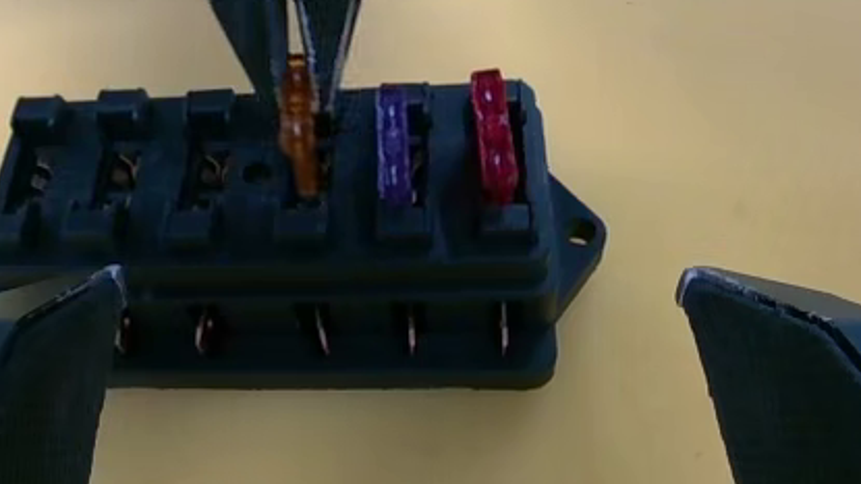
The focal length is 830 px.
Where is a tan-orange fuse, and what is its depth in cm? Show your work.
Pixel: (301, 138)
Edges: (293, 54), (301, 195)
Size in pixels = √((301 - 293)² + (195 - 54)²) = 141 px
Real size ≈ 2.1 cm
Depth = focal length × real size / size in pixels = 830 × 2.1 / 141 = 12.4 cm
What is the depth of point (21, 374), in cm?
7.2
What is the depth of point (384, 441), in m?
0.132
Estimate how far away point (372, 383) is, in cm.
13.4
